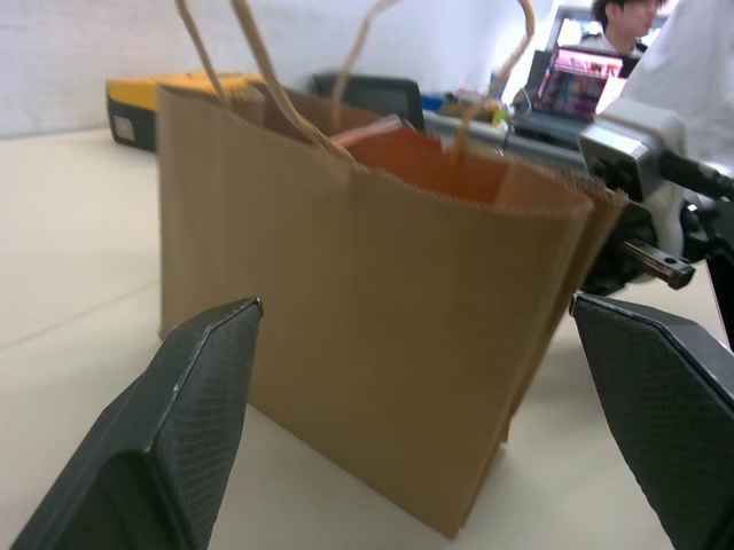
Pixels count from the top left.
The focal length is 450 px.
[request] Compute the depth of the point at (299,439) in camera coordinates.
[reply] 0.234 metres, roughly.
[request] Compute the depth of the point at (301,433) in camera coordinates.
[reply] 0.232 metres, roughly.
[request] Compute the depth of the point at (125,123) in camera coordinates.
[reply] 0.607 metres, roughly.
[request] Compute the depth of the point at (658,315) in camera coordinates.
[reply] 0.077 metres, roughly.
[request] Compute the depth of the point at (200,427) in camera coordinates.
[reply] 0.066 metres, roughly.
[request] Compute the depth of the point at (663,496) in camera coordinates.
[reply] 0.070 metres, roughly.
